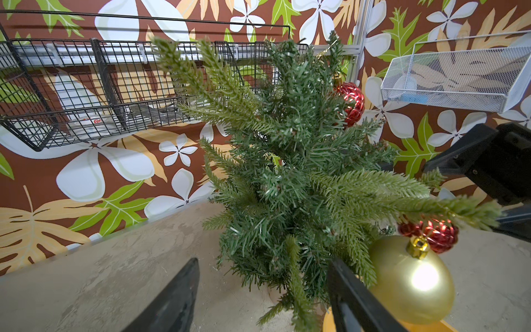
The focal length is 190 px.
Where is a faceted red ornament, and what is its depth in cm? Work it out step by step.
Pixel: (351, 92)
Edges: (347, 82), (358, 120)
Size in the image = sqrt((358 - 347)^2 + (120 - 82)^2) = 40 px
Real size ≈ 4.3 cm
Depth = focal length * real size / size in the image = 190 * 4.3 / 40 = 20.4 cm
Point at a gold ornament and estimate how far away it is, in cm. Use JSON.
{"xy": [413, 289], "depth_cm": 12.5}
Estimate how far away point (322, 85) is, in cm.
20.0
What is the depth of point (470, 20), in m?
0.483
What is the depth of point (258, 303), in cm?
35.1
